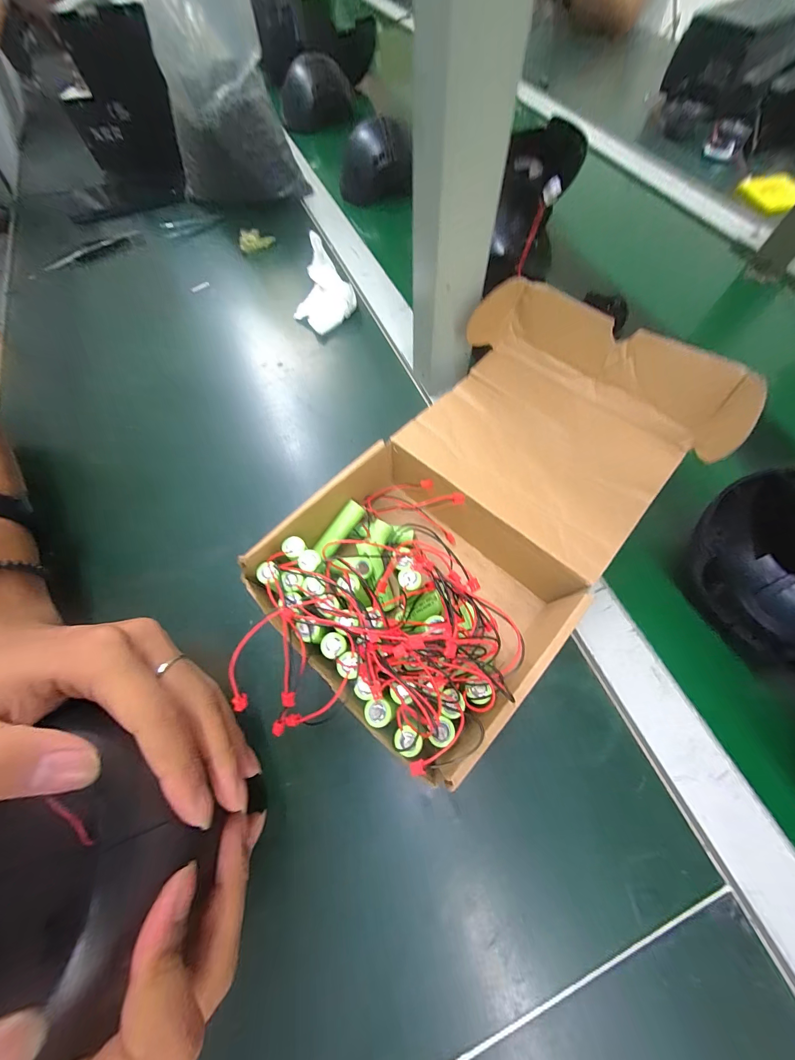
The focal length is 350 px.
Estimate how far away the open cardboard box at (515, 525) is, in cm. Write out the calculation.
Edges: (759, 373), (426, 775)
Physical size ≈ 35.4 cm
Size in pixels = √((759 − 426)² + (775 − 373)²) = 522 px
Distance = focal length × physical size / size in pixels = 350 × 35.4 / 522 = 23.7 cm
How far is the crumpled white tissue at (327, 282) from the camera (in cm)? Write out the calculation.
Edges: (315, 231), (298, 321)
Physical size ≈ 9.7 cm
Size in pixels = √((315 − 298)² + (321 − 231)²) = 92 px
Distance = focal length × physical size / size in pixels = 350 × 9.7 / 92 = 36.9 cm
